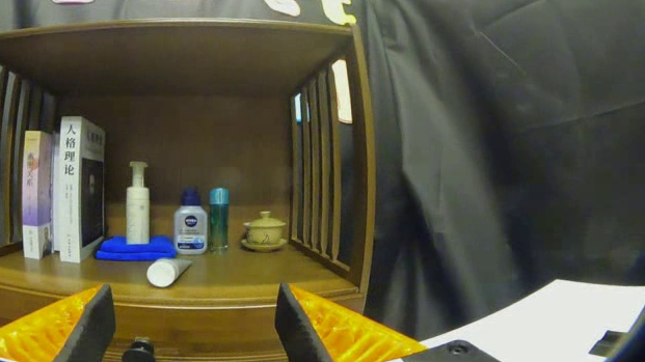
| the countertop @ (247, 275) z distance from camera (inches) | 18.3 |
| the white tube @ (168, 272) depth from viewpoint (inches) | 14.6 |
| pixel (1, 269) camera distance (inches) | 11.5 |
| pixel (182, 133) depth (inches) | 25.8 |
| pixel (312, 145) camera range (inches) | 23.8 |
